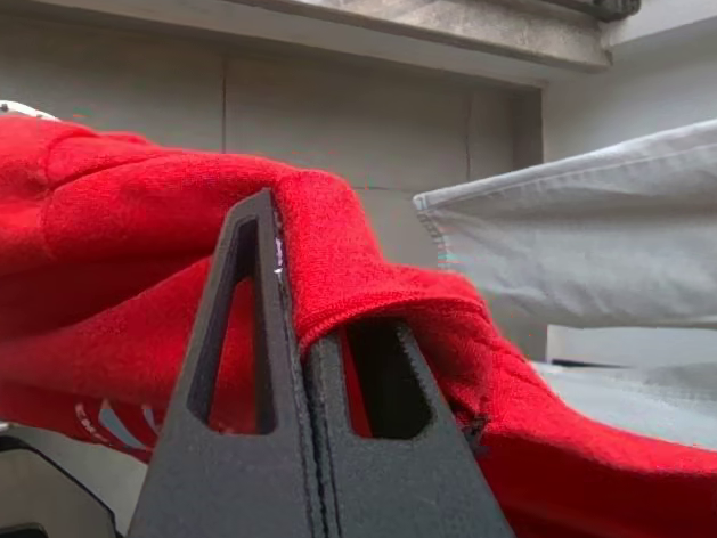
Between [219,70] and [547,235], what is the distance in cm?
71.5

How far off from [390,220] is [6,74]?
32.56 inches

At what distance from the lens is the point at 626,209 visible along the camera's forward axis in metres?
0.83

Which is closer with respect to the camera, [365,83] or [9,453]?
[9,453]

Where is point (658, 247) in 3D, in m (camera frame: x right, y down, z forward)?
(0.296, -0.022, 0.814)

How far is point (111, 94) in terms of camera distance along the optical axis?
3.918 feet

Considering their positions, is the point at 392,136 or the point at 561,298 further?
the point at 392,136

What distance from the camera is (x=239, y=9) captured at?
1117 millimetres

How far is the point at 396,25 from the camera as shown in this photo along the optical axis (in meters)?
1.25

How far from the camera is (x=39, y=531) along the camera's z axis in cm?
88.0

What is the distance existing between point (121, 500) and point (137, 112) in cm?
66.2

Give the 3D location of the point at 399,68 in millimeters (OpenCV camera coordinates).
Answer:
(80, -428, 1608)

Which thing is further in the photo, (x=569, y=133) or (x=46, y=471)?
(x=569, y=133)

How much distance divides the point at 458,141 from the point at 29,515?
1218mm

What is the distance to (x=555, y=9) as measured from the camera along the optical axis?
147.1cm

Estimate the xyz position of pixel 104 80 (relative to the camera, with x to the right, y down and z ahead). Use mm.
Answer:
(-429, -320, 1187)

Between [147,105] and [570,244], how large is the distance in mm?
742

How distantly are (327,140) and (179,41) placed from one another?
36.4 centimetres

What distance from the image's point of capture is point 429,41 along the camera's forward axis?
4.382ft

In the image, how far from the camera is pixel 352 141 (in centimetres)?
153.3

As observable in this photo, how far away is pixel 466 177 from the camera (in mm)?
1747
